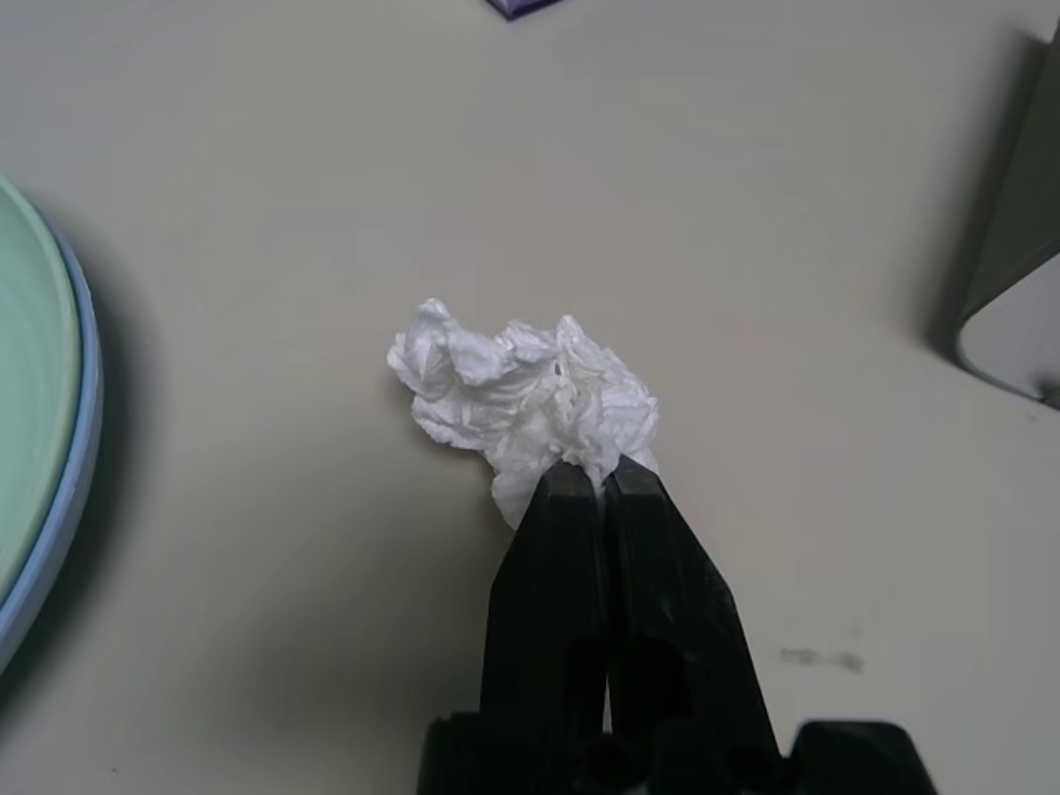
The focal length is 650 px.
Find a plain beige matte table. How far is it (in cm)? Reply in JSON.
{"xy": [298, 497], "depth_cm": 14.7}
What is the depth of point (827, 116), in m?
0.21
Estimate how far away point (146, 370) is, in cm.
16.2
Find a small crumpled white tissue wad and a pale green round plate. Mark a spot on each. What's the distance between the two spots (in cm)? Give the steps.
Small crumpled white tissue wad: at (527, 398), depth ≈ 12.1 cm
Pale green round plate: at (25, 373), depth ≈ 14.1 cm
Offset across the image ≈ 11.0 cm
Depth offset = 14.1 - 12.1 = 2.0 cm
Straight-line distance = √(offset across the image² + depth offset²) = √(11.0² + 2.0²) = 11.2 cm
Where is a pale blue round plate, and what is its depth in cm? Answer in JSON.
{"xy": [75, 448], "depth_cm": 12.5}
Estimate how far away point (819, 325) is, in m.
0.17
